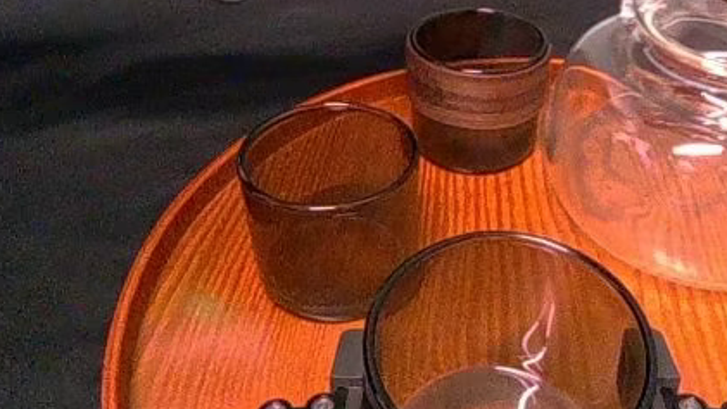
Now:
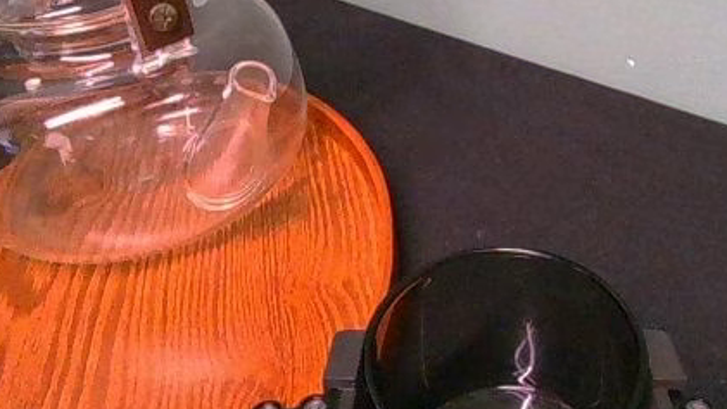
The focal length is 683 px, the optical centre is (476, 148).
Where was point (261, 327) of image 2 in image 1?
out of view
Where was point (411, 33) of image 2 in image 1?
out of view
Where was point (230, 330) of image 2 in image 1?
out of view
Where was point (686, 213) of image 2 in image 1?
out of view
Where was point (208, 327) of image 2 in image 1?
out of view
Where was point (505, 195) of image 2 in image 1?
out of view
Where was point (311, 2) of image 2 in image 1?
out of view
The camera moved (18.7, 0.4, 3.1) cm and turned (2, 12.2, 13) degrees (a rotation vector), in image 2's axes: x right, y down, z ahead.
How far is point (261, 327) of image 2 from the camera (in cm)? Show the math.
Match in image 1: out of view, so can't triangulate
Estimated depth ≈ 24.2 cm
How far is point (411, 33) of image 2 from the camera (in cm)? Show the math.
Match in image 1: out of view, so can't triangulate
Estimated depth ≈ 46.0 cm
